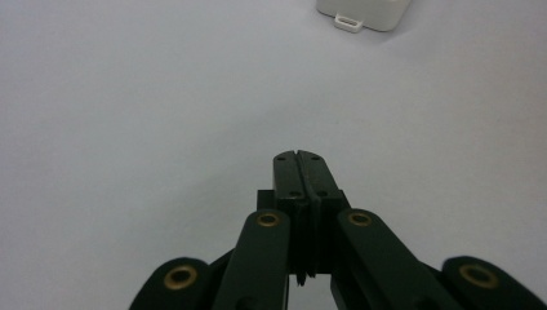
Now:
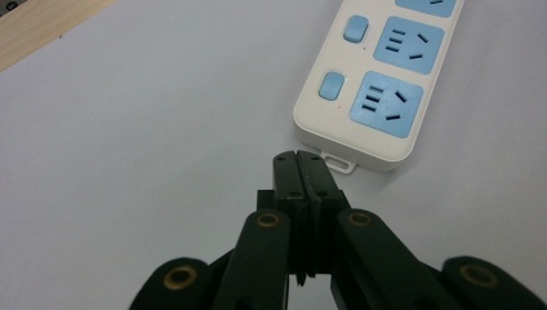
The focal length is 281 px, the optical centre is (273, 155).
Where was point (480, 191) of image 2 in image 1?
[462, 49]
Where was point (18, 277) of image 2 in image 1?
[71, 87]
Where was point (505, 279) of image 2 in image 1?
on the gripper
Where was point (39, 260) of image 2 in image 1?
[90, 77]
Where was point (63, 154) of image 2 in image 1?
[124, 14]
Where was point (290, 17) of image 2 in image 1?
out of view
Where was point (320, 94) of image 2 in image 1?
out of view
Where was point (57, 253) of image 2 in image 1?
[106, 73]
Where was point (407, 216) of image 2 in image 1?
[402, 61]
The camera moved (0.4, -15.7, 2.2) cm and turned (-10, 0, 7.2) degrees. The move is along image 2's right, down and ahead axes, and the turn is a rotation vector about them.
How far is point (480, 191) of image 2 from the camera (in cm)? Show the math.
Match in image 1: (462, 49)
Lens distortion: small
Corrected for the turn = (462, 49) rotated by (10, 0, -7.2) degrees = (461, -38)
Shift in y = -38 - 191 = -229 px
Pixels from centre = -38 - 155 = -193 px
Depth = (focal length * move down - pixels from centre * move ahead) / shift = (281 * (-15.7) - (-193) * 2.2) / (-229) = (-4411.7 - (-424.6)) / (-229) = -3987.1 / (-229) = 17.4 cm
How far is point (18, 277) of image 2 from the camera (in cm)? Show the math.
Match in image 1: (71, 87)
Lens distortion: small
Corrected for the turn = (71, 87) rotated by (10, 0, -7.2) degrees = (50, 60)
Shift in y = 60 - 277 = -217 px
Pixels from centre = 60 - 155 = -95 px
Depth = (focal length * move down - pixels from centre * move ahead) / shift = (281 * (-15.7) - (-95) * 2.2) / (-217) = (-4411.7 - (-209)) / (-217) = -4202.7 / (-217) = 19.4 cm
